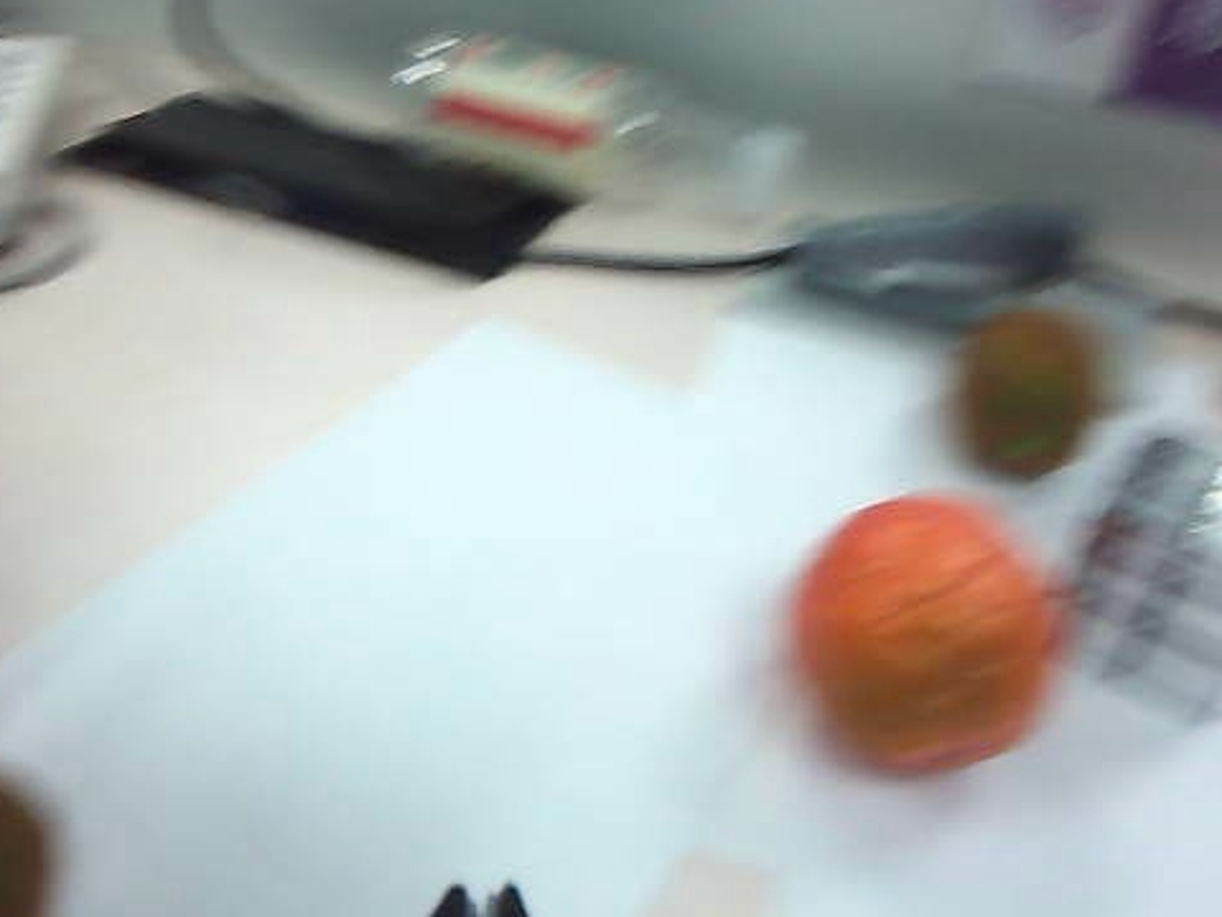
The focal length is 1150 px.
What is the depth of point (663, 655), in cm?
37.0
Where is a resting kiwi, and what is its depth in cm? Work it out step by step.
Pixel: (1027, 378)
Opposite edges: (1028, 309), (1028, 475)
Size in the image = 475 - 309 = 166 px
Real size: about 6.4 cm
Distance = focal length * real size / size in the image = 1150 * 6.4 / 166 = 44.3 cm
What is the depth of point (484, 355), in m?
0.50
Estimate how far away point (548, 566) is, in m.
0.40
